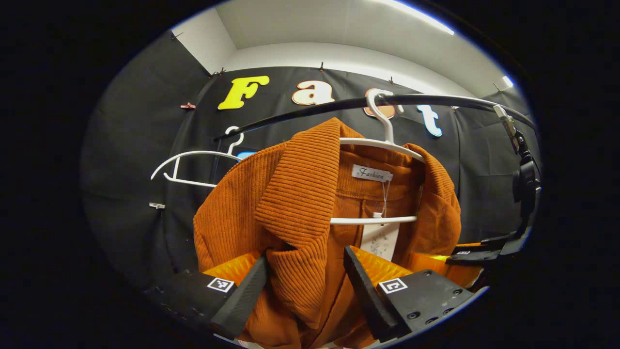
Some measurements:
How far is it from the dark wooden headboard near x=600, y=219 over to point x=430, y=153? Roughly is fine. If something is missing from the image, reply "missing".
missing
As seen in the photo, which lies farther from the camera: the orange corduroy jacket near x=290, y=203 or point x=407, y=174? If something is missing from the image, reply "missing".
point x=407, y=174
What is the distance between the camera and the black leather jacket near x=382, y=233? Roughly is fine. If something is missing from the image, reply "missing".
missing
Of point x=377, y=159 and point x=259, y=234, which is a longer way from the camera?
point x=377, y=159
